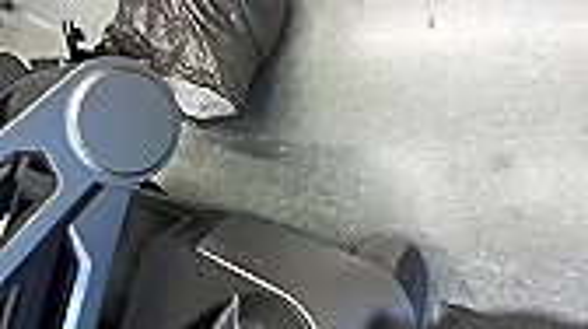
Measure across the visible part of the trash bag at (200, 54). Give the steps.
True size ≈ 24.6 cm
Endpoints: (117, 54), (267, 54)
Size in pixels = 267 - 117 = 150 px
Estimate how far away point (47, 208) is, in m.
0.259
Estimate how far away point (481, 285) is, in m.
0.383
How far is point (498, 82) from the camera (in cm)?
39.9
